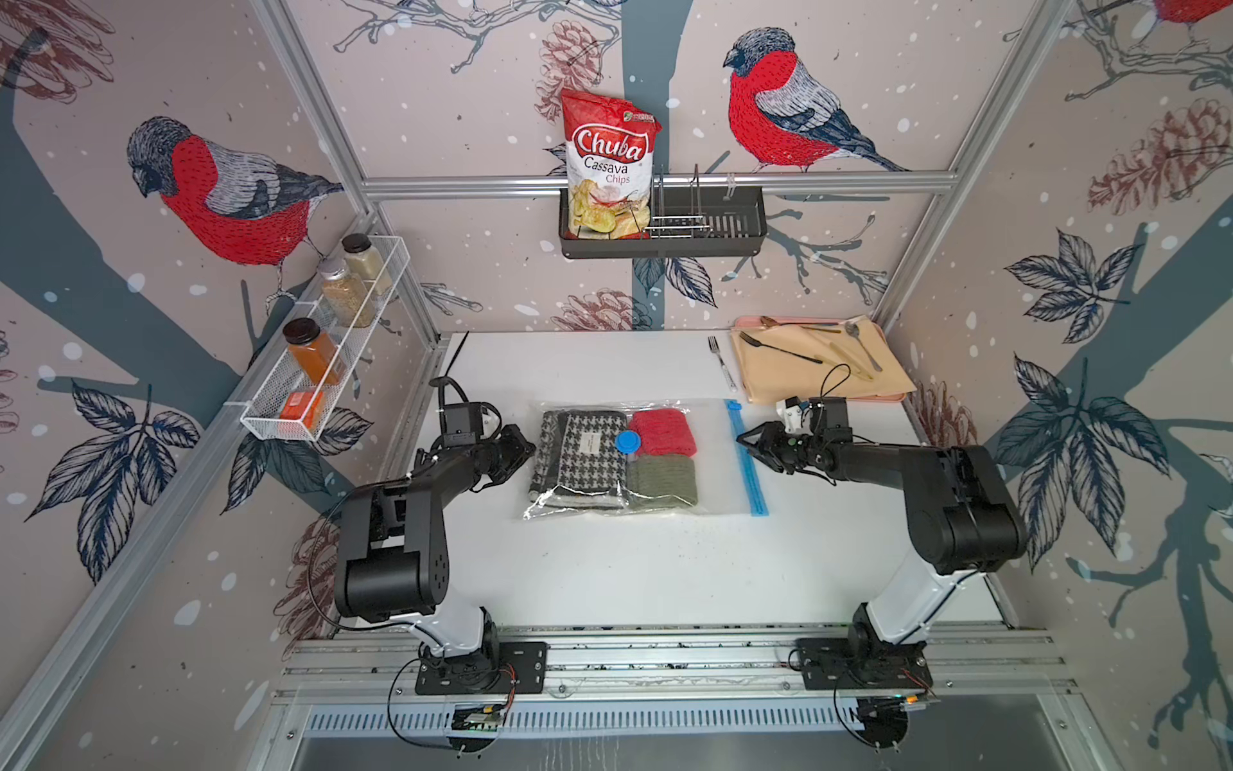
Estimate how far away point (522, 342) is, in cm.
124.8
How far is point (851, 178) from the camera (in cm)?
95.3
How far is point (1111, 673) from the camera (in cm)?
67.6
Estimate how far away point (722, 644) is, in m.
0.78
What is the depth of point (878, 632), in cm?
63.6
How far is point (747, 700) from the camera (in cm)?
72.3
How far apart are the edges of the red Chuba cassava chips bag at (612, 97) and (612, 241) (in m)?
0.24
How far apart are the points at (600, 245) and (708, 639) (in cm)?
73.3
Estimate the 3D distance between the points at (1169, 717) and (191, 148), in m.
1.48
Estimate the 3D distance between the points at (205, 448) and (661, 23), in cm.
92.2
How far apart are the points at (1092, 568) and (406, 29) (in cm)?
137.5
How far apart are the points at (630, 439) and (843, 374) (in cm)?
56.6
